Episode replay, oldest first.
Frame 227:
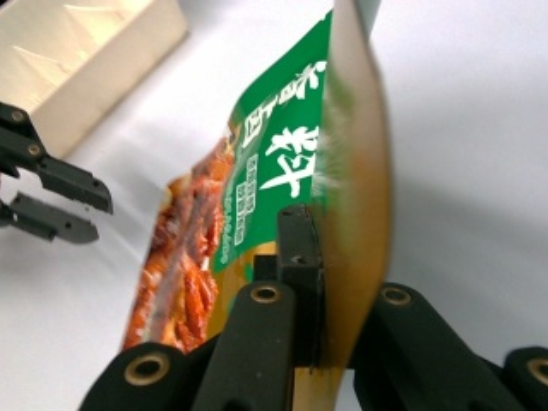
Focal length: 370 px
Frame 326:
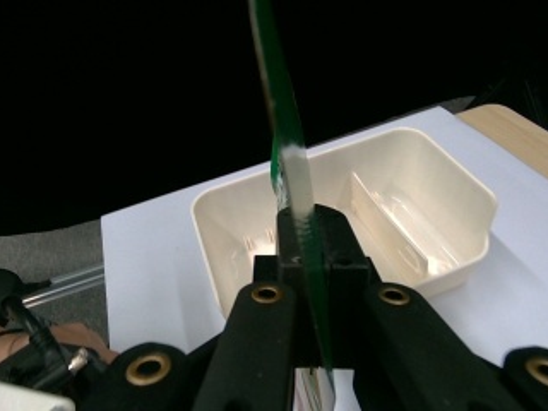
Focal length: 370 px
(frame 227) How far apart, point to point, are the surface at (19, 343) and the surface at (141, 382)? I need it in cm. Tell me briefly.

Best guess: 23.4 cm.

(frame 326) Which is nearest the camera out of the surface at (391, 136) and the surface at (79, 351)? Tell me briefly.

the surface at (79, 351)

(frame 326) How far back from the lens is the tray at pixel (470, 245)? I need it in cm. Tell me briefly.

I'd say 33.8 cm.

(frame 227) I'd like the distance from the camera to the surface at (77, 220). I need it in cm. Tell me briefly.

It's about 19.5 cm away.

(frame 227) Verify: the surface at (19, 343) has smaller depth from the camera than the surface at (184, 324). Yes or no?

no

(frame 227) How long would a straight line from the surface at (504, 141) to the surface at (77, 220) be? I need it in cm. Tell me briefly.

Around 21.4 cm, point to point.

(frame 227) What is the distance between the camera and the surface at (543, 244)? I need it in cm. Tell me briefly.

The depth is 14.4 cm.

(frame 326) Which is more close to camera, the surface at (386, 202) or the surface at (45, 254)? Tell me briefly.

That's the surface at (386, 202).

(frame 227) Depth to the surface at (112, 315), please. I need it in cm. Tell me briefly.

The camera is 21.1 cm from the surface at (112, 315).

